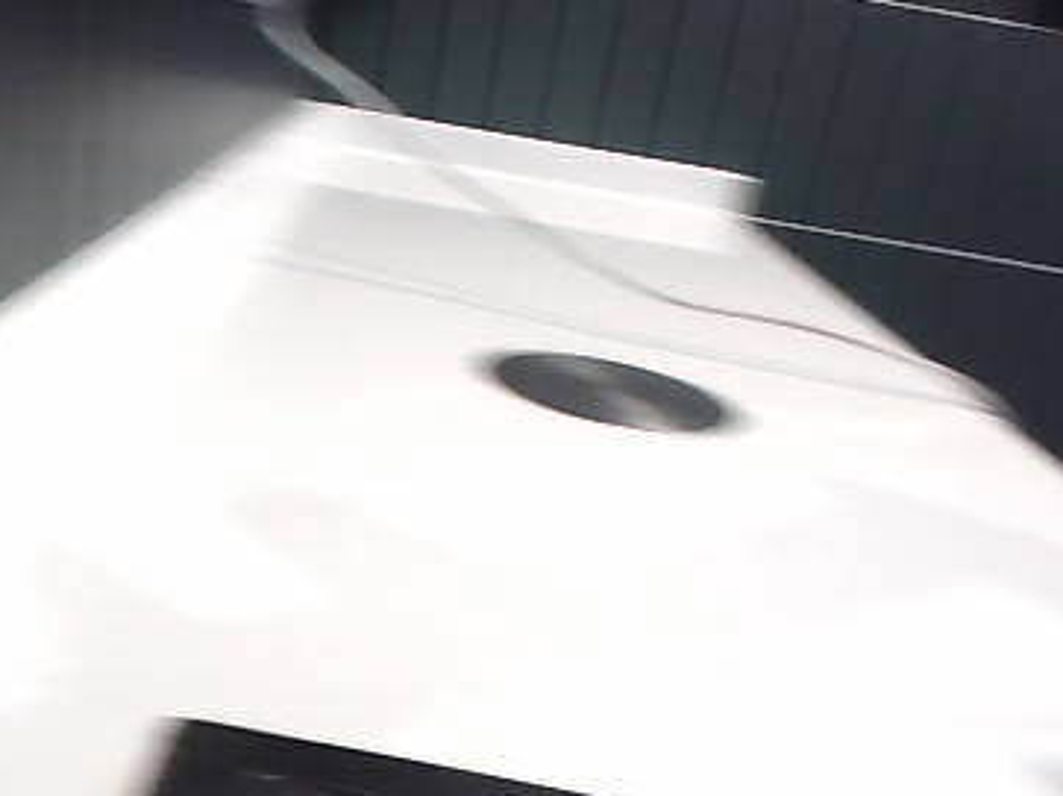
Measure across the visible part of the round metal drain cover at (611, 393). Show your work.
Physical size ≈ 15.4 cm
Opposite edges: (491, 363), (728, 422)
Size in the image = √((728 - 491)² + (422 - 363)²) = 244 px
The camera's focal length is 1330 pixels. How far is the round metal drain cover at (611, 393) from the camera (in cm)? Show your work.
Distance from the camera = focal length · physical size / size in the image = 1330 · 15.4 / 244 = 83.9 cm
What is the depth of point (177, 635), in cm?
45.2
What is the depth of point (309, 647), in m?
0.46
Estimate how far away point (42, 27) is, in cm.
55.5
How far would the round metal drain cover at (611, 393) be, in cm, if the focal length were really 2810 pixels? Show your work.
Distance from the camera = focal length · physical size / size in the image = 2810 · 15.4 / 244 = 177.4 cm
